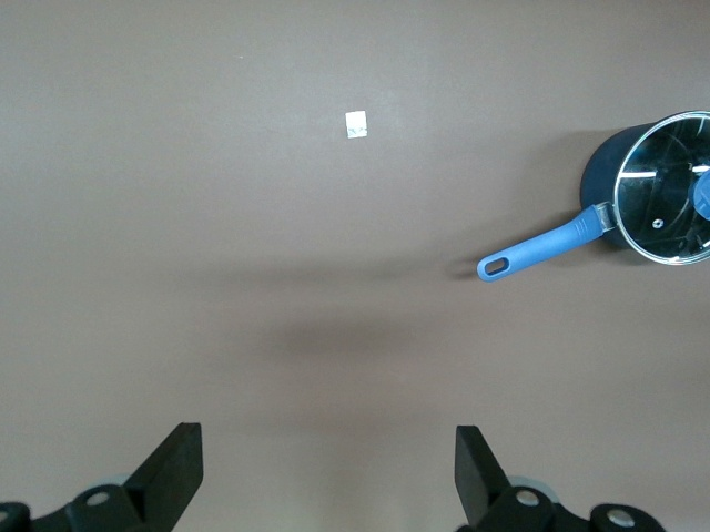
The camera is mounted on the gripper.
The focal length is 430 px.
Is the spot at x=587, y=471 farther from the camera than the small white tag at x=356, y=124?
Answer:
Yes
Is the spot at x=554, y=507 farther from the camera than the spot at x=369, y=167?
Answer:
No
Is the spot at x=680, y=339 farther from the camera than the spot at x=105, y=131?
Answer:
Yes
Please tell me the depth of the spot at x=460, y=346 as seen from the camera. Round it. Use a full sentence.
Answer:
The distance from the camera to the spot at x=460, y=346 is 0.60 metres.
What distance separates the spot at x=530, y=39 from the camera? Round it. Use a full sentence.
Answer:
The depth of the spot at x=530, y=39 is 0.52 metres.
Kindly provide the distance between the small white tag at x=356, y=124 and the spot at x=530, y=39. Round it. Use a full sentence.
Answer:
The Euclidean distance from the small white tag at x=356, y=124 to the spot at x=530, y=39 measures 0.24 metres.
